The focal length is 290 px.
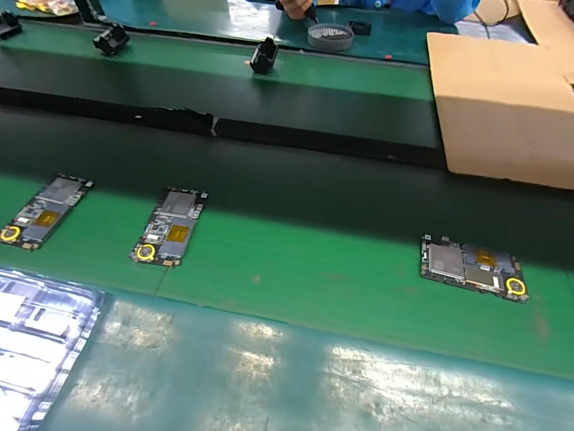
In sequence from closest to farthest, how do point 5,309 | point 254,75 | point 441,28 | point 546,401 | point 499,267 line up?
point 546,401, point 5,309, point 499,267, point 254,75, point 441,28

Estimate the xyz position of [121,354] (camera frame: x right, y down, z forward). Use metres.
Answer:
(-0.173, 0.146, 0.302)

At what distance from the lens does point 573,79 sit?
0.660 m

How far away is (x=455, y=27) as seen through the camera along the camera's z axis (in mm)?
865

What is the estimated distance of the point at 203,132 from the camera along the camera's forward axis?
534 millimetres

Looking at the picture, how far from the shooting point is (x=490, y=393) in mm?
285

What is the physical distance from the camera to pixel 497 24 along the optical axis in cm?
86.7

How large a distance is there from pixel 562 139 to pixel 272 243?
1.893 ft

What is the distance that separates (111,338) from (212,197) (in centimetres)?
21.5

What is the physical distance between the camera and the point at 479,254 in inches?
14.96

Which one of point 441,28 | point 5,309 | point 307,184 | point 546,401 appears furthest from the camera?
point 441,28

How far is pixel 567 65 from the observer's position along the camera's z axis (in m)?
0.690

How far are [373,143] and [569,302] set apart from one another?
0.358 m

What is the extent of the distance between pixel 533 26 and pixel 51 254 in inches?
51.91

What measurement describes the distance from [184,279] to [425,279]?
0.299m

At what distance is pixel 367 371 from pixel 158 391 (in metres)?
0.209

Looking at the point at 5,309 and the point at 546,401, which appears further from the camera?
the point at 5,309

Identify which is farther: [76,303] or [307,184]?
[307,184]

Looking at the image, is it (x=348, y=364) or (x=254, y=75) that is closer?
(x=348, y=364)

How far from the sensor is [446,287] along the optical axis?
356 millimetres

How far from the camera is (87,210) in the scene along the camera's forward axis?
16.92 inches

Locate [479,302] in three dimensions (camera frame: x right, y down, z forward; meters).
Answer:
(0.233, 0.105, 0.350)

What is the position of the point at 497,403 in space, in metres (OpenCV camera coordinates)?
(0.205, 0.183, 0.281)
